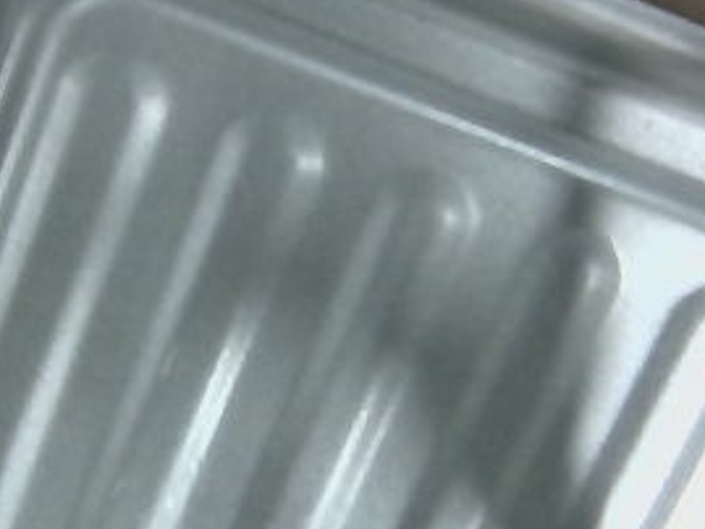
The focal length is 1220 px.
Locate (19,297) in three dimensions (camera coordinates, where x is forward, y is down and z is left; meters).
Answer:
(0.147, 0.004, 0.041)

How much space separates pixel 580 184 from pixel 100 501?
0.072 metres

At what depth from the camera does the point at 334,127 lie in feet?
0.479

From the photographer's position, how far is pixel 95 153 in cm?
14.4

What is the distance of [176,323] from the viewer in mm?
150

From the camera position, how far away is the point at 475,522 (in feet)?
0.527

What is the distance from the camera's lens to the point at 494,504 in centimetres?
16.0

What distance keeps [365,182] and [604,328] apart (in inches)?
1.40

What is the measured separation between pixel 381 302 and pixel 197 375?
0.025m

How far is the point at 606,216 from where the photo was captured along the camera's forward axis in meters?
0.152

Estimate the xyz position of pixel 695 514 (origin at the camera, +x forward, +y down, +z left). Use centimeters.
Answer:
(16.4, 3.3, -4.4)

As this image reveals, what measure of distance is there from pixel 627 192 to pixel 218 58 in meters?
0.052

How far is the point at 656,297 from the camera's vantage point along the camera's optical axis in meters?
0.156

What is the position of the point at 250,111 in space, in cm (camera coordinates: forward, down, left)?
(14.4, -1.8, 1.2)

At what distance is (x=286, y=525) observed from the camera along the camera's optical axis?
15.8 cm

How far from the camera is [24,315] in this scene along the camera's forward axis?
0.148 meters

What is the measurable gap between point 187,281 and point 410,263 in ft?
0.090
